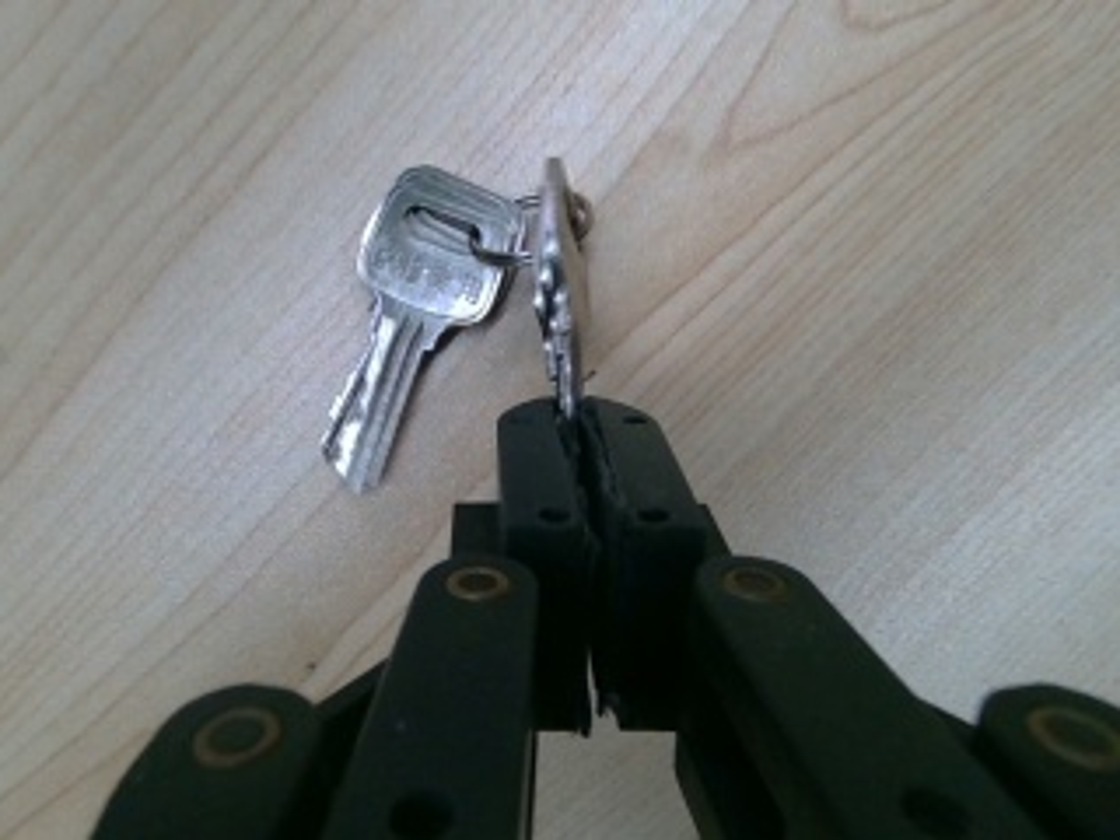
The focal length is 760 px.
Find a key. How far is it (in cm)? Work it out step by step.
Location: (439, 218)
Edge pixels: (332, 464), (471, 185)
Apparent span = √((471 - 332)² + (464 - 185)²) = 312 px
Physical span ≈ 5.4 cm
Distance from the camera = focal length · physical span / apparent span = 760 · 5.4 / 312 = 13.2 cm
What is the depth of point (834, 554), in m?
0.13
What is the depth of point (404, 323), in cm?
13.2
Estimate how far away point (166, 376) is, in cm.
13.5
